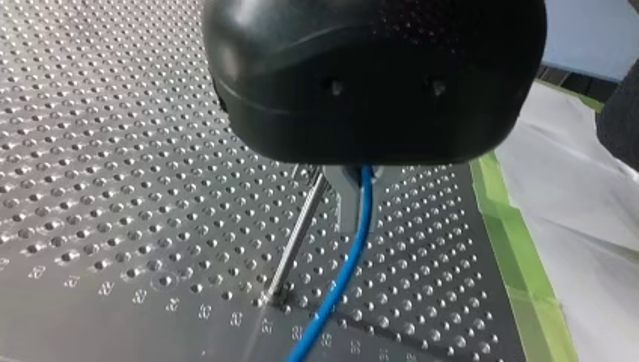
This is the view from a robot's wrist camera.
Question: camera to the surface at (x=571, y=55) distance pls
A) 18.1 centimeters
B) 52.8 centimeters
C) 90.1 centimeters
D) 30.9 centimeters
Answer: C

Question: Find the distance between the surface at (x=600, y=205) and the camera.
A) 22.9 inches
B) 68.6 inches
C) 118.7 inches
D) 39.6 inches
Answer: A

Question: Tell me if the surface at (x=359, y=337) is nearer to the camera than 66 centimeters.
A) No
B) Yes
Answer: B

